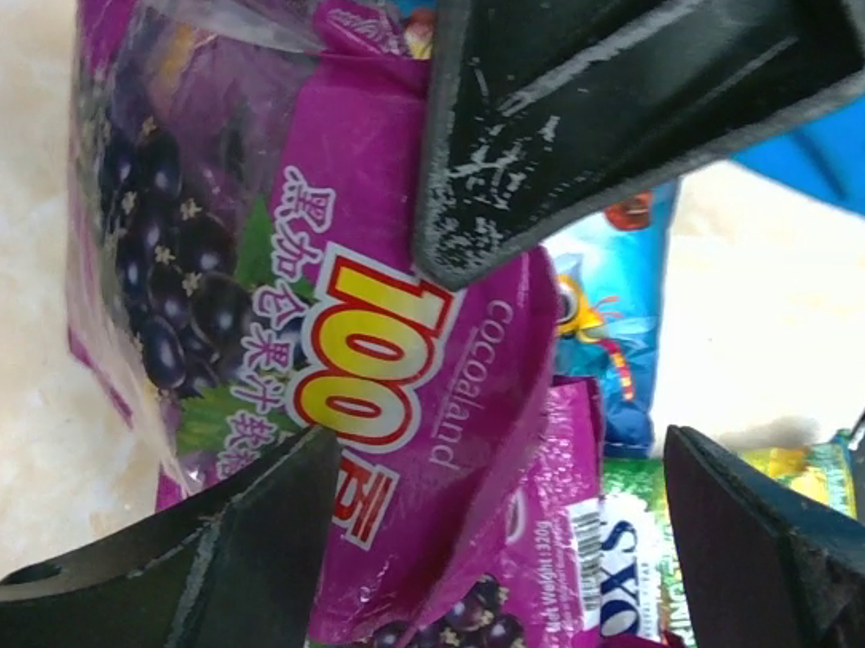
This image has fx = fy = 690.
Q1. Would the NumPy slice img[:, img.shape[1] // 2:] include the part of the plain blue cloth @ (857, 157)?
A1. yes

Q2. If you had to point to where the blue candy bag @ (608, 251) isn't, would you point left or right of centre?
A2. left

